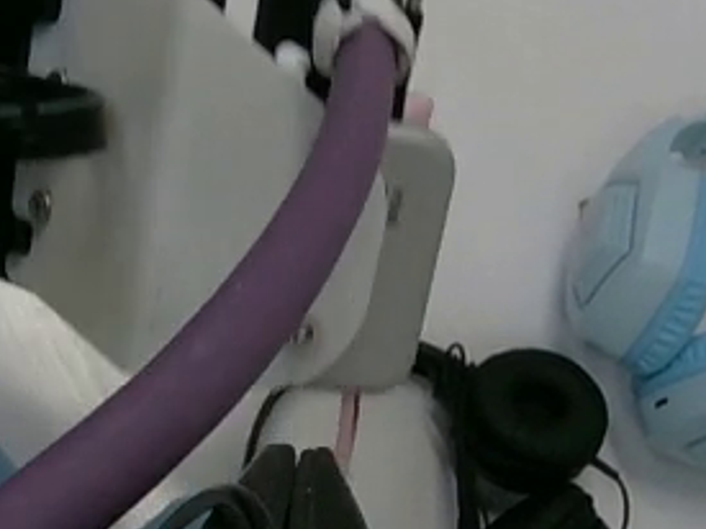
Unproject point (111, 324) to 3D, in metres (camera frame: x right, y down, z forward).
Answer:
(-0.039, 0.010, 0.160)

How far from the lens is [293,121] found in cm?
13.6

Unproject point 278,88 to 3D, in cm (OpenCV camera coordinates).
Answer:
(-1.0, -2.3, 13.6)

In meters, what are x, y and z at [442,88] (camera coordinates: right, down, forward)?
(0.050, -0.098, 0.579)

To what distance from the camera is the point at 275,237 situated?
0.10m

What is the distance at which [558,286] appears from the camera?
546 mm

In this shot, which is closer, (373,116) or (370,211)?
(373,116)

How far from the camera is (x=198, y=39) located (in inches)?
5.60

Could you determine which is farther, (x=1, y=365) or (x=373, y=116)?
(x=1, y=365)

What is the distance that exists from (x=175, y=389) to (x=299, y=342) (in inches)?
2.24

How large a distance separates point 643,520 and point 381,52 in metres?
0.43

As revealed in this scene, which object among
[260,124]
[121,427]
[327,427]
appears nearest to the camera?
[121,427]

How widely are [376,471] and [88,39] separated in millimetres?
350

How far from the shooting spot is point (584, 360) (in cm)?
53.2

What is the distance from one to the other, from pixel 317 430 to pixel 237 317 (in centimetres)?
39.4

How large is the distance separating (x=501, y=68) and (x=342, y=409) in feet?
0.77

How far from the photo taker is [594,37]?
61.9 centimetres

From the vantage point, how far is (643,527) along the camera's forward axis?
0.50 meters

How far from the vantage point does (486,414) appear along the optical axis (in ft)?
1.50

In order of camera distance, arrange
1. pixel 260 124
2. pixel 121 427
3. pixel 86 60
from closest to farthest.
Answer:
pixel 121 427 < pixel 260 124 < pixel 86 60

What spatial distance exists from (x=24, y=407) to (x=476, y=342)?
225 mm

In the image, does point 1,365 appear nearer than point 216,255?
No

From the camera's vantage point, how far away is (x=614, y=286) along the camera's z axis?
464mm
